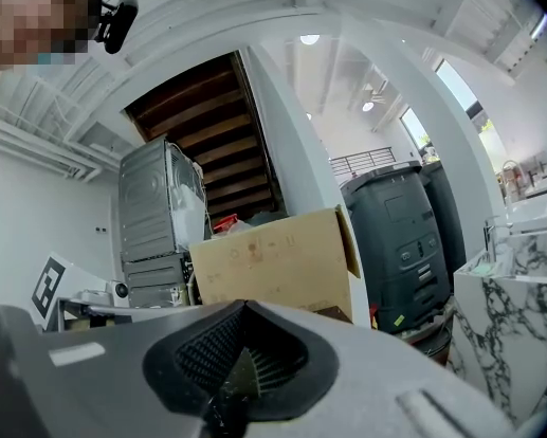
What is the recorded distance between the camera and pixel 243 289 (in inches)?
18.80

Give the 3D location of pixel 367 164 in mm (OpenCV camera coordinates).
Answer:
(3695, -2092, 5754)

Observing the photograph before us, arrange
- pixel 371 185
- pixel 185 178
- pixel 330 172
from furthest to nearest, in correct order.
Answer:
pixel 185 178, pixel 371 185, pixel 330 172

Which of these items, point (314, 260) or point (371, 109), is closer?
point (314, 260)

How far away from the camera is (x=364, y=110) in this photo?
5.391 meters

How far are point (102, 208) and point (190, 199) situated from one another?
84.25 inches

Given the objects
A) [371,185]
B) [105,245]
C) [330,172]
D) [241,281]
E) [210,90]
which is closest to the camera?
[241,281]

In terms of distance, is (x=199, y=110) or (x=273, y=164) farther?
(x=273, y=164)

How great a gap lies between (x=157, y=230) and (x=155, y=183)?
30.1cm

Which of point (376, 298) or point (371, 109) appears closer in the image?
point (376, 298)

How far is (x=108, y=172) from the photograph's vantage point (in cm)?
178.3

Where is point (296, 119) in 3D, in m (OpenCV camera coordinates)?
(0.135, -0.525, 0.772)

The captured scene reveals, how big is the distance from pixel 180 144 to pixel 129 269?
1.484m

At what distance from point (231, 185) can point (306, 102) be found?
531.3 cm

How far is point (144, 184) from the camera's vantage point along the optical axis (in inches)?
32.14

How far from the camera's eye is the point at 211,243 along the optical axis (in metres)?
0.487

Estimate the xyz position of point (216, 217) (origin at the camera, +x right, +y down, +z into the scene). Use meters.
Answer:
(-0.915, -0.028, 2.451)

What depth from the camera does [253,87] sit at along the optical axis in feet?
4.496

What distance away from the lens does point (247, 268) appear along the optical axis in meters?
0.480

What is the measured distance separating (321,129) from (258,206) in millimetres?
5041

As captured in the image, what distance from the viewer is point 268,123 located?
61.88 inches

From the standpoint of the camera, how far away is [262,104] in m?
1.477

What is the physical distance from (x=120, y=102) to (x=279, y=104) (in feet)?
4.843
